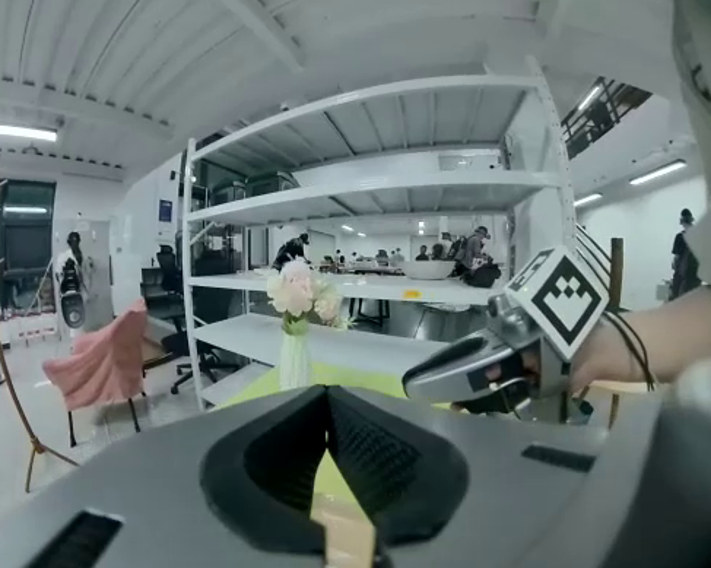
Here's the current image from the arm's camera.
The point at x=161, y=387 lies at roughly 144 cm from the camera.
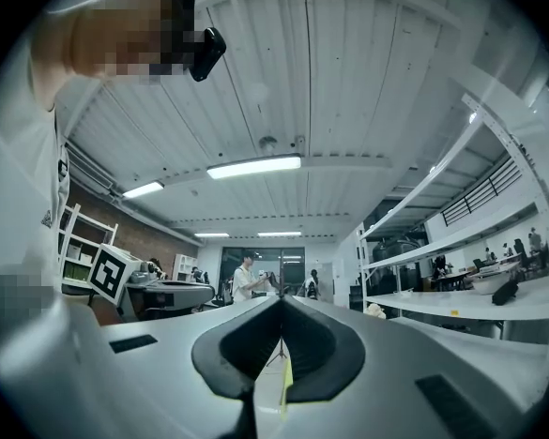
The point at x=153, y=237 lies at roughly 379 cm from the camera.
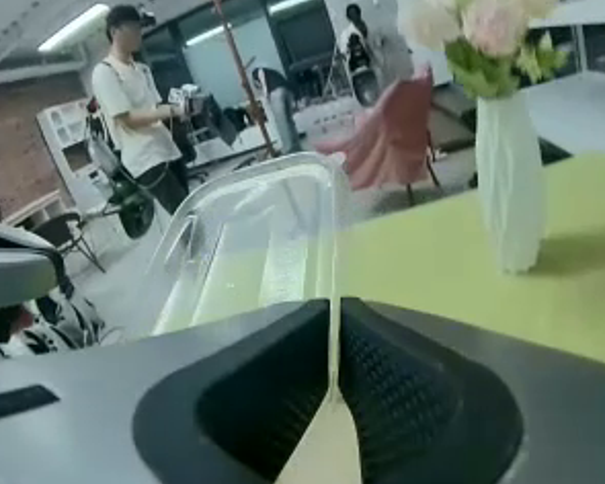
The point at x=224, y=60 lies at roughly 415 cm from the camera.
